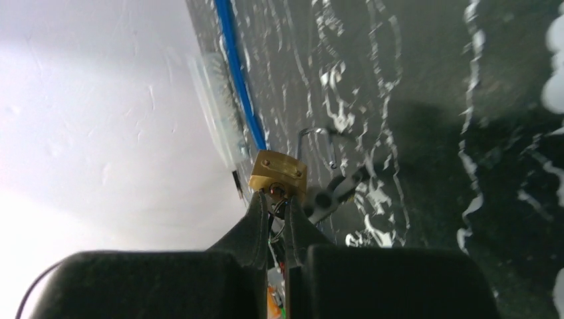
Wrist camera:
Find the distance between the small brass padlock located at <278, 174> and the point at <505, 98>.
~97 millimeters
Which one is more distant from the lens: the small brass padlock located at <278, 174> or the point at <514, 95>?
the small brass padlock located at <278, 174>
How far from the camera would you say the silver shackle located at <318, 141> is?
~230 millimeters
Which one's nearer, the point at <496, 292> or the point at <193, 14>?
the point at <496, 292>
